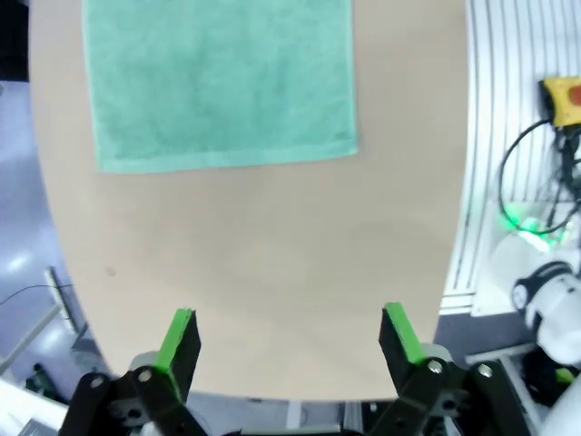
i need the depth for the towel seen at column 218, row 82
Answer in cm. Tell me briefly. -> About 34.5 cm from the camera.
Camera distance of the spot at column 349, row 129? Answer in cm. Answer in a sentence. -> It's about 35.3 cm away.
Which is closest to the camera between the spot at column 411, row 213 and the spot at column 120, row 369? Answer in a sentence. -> That's the spot at column 411, row 213.
